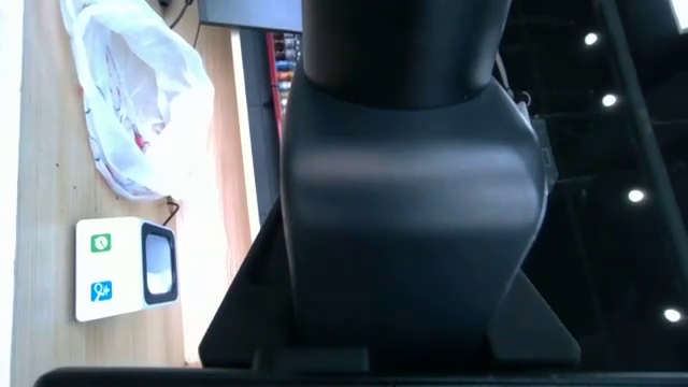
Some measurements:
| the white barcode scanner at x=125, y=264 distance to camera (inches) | 13.6 |
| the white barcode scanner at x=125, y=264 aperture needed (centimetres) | 11.4 |
